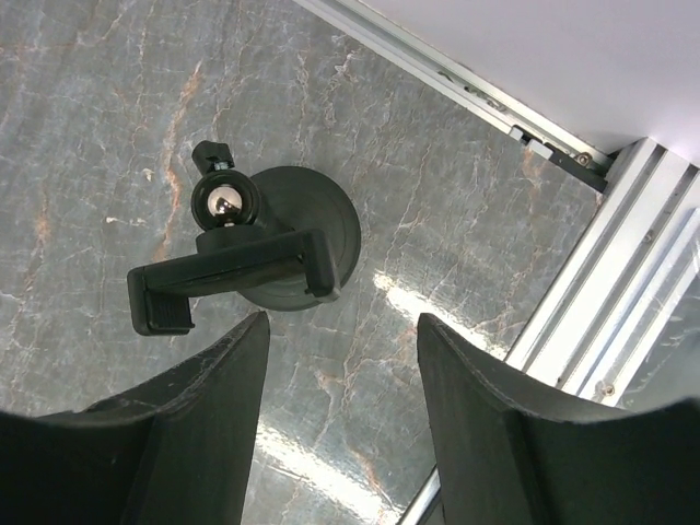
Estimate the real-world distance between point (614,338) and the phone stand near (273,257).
About 0.302 m.
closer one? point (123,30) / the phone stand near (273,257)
The phone stand near (273,257).
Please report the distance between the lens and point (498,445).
About 0.070 m.
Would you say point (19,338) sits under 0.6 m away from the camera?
Yes.
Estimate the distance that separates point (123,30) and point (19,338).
About 0.265 m.
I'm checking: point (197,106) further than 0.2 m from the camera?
Yes.
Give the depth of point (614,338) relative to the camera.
About 0.330 m.
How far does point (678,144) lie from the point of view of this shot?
About 0.321 m.
